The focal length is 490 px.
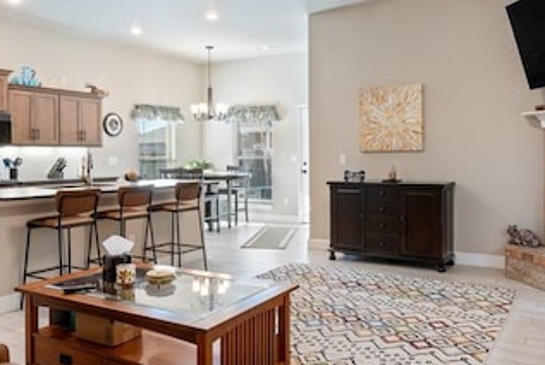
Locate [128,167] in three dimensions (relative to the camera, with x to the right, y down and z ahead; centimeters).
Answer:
(-253, -27, 868)

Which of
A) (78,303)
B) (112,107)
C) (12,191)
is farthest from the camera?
(112,107)

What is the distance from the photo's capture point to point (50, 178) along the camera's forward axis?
7.10m

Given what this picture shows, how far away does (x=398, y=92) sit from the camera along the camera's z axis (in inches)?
229

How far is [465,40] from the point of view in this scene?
539 centimetres

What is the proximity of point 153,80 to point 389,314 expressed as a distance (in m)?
6.72

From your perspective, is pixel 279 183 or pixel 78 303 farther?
pixel 279 183

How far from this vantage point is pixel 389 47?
19.3 ft

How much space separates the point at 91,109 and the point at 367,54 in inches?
169

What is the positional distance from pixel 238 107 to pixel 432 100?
189 inches

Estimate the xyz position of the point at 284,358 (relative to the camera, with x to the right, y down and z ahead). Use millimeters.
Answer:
(69, 962, 2716)

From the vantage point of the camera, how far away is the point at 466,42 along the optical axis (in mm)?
5374

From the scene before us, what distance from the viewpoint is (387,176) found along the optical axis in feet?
19.4

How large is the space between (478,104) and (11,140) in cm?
583

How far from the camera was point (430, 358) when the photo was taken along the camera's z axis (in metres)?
3.03

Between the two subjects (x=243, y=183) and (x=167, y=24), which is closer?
(x=167, y=24)

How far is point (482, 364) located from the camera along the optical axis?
295cm

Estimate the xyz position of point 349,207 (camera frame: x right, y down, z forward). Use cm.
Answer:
(90, 28, 567)

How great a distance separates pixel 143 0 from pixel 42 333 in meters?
4.36

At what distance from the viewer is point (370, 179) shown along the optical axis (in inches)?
241

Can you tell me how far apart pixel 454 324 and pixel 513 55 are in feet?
10.1

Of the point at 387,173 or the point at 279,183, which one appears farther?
the point at 279,183

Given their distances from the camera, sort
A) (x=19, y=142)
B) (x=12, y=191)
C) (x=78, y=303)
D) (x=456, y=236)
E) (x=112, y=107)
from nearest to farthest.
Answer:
(x=78, y=303), (x=12, y=191), (x=456, y=236), (x=19, y=142), (x=112, y=107)
